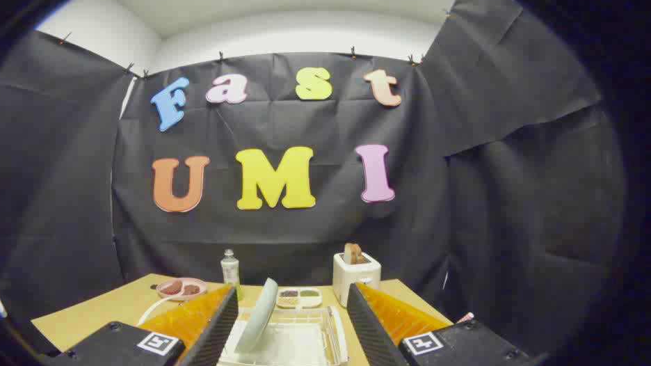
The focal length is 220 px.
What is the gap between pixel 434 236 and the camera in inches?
39.76

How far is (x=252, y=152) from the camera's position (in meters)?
0.993

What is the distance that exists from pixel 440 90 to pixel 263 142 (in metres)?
1.024

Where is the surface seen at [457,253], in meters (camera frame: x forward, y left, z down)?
(0.921, -0.672, 0.376)

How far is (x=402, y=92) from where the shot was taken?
118.2 cm

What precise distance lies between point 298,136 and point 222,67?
72.4cm

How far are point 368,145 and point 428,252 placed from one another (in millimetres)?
682

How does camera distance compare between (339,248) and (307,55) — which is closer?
(339,248)

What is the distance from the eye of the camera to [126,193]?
0.818 metres

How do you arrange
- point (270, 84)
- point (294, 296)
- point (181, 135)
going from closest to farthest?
point (294, 296), point (181, 135), point (270, 84)

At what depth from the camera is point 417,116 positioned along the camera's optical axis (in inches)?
44.85

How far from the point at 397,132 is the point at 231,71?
1001 mm

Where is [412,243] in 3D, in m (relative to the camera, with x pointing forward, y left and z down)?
(1.008, -0.438, 0.325)

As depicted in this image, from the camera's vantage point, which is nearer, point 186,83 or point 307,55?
point 186,83

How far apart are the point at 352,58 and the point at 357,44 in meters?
0.193

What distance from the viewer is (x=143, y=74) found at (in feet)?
3.224

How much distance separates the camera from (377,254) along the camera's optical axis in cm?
98.7

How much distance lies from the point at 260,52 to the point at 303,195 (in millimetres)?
1062

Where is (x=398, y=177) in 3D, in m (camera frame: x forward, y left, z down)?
(1.068, -0.360, -0.038)

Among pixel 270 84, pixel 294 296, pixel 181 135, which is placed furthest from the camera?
pixel 270 84

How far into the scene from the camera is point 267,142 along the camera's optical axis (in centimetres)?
101.3

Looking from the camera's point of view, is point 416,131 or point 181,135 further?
point 416,131

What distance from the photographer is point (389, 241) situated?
3.303 feet
